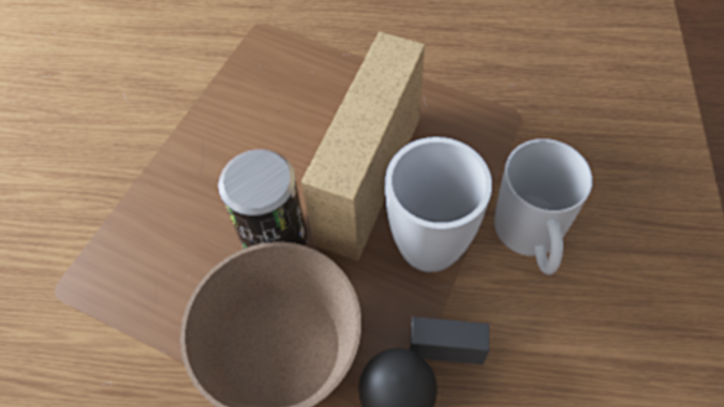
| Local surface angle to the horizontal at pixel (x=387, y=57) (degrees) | 0° |
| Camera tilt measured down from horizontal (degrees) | 61° |
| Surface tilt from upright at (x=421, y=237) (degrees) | 2° |
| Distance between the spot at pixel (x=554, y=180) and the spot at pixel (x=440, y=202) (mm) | 117 millimetres |
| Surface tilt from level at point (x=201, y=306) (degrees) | 74° |
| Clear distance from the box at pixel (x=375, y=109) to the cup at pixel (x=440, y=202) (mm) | 16 millimetres |
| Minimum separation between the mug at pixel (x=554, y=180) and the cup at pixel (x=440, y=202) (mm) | 23 millimetres |
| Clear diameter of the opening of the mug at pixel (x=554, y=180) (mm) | 74 millimetres |
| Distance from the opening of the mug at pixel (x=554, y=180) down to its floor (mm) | 97 millimetres |
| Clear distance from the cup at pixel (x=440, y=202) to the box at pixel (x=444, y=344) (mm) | 52 millimetres |
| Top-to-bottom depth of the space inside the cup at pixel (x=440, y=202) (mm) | 124 millimetres |
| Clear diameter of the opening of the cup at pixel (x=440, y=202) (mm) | 81 millimetres |
